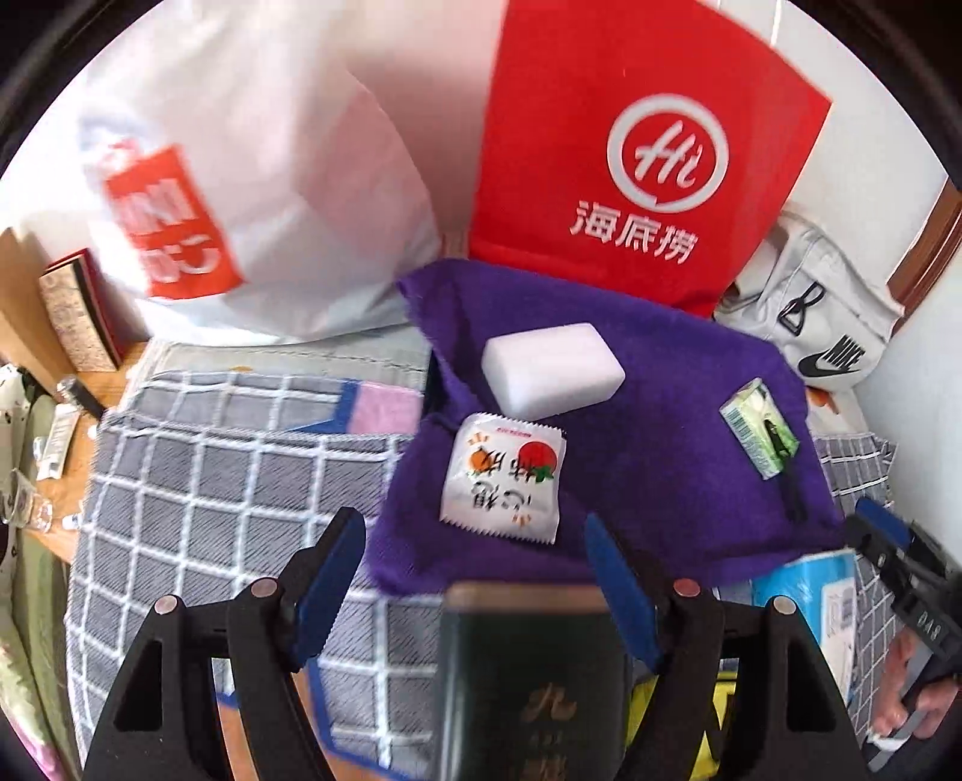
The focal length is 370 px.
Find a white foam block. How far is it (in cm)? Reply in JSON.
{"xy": [554, 369], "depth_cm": 21.5}
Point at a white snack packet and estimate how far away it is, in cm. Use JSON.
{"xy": [505, 474], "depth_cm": 18.9}
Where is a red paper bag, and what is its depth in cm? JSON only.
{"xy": [632, 150], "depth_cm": 16.4}
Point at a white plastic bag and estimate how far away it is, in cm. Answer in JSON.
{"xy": [241, 210], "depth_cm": 11.5}
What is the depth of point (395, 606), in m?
0.167
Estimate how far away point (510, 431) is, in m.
0.197
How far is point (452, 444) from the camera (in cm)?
19.4
